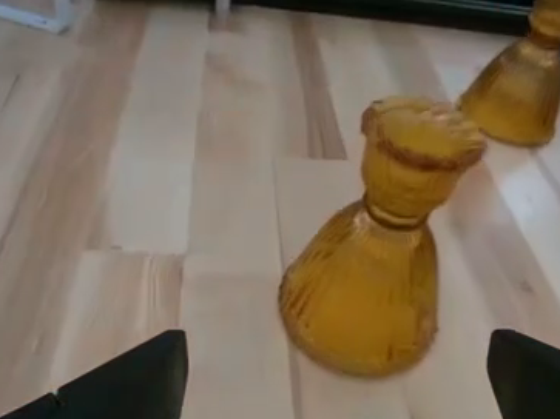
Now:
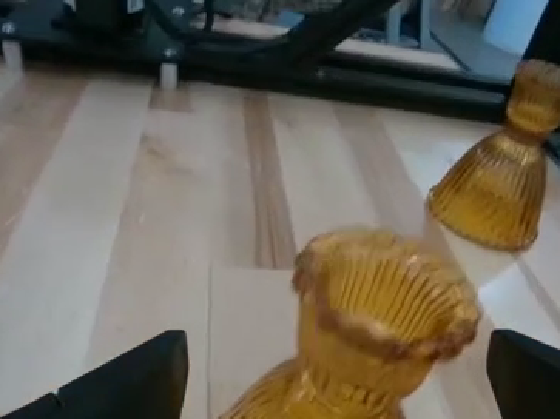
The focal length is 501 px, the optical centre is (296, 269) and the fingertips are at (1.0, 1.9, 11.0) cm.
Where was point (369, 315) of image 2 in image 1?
[412, 144]
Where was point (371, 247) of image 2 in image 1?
[414, 108]
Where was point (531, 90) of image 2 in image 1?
out of view
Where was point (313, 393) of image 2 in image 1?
[368, 220]
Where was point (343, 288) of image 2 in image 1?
[394, 131]
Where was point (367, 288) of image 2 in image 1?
[411, 132]
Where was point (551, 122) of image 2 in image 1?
out of view
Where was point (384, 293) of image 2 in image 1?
[423, 135]
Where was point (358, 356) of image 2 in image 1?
[403, 168]
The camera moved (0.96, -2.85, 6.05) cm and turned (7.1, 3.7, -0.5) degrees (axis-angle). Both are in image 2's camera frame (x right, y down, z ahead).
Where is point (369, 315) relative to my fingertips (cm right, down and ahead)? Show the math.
Same point in image 1: (412, 144)
Lens distortion: small
With the camera's turn undone = (412, 144) rotated by (-7.1, -3.7, 0.5) degrees = (377, 210)
Disparity in y = 210 - 315 = -105 px
Pixels from centre = 210 - 269 = -59 px
Depth = (focal length * move down - pixels from centre * move ahead) / disparity = (501 * (-2.85) - (-59) * 6.05) / (-105) = (-1427.85 - (-356.95)) / (-105) = -1070.9 / (-105) = 10.2 cm
Right of the camera = (x - centre x) * depth / focal length = (369 - 296) * 10.2 / 501 = 1.5 cm
Down from the camera = (y - centre y) * depth / focal length = (315 - 269) * 10.2 / 501 = 0.9 cm
Offset = (right, down, depth) - fingertips = (1.5, 0.9, 10.2) - (1.0, 1.9, 11.0) = (0.5, -1.0, -0.8) cm
Between the fingers? maybe
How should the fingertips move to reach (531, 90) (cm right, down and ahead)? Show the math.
Same point in image 1: out of view, so can't triangulate
Estimated depth: about 26.7 cm
Right of the camera: about 12.7 cm
Down from the camera: about -9.7 cm
Offset = (right, down, depth) - fingertips = (12.7, -9.7, 26.7) - (1.0, 1.9, 11.0) = (11.7, -11.6, 15.7) cm
Between the fingers? no
